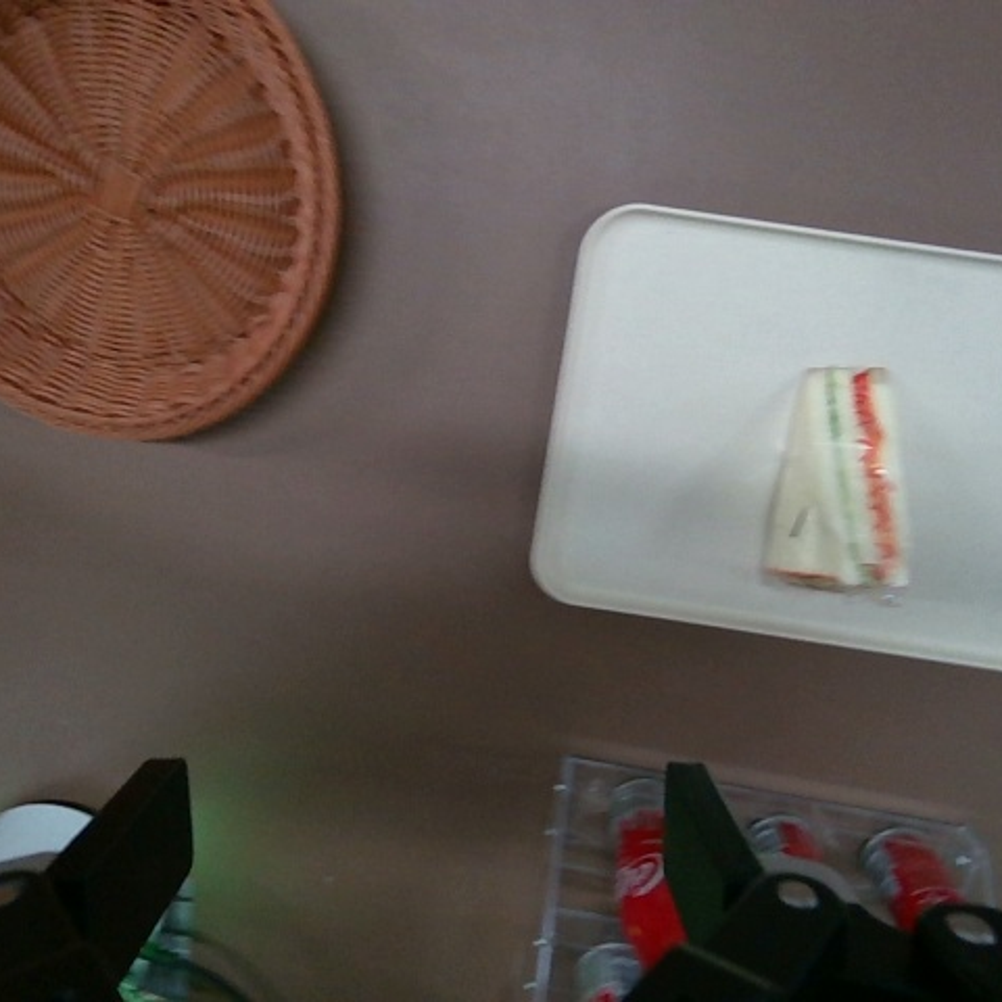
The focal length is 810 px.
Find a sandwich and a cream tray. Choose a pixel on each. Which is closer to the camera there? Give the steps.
Sandwich: pixel (836, 483), depth: about 47.3 cm
Cream tray: pixel (698, 374), depth: about 52.0 cm
Comparison: 47.3 < 52.0
Closer: sandwich
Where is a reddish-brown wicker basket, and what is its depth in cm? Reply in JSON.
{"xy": [92, 199], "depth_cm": 50.9}
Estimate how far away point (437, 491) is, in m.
0.561
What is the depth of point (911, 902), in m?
0.543
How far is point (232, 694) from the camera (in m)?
0.628
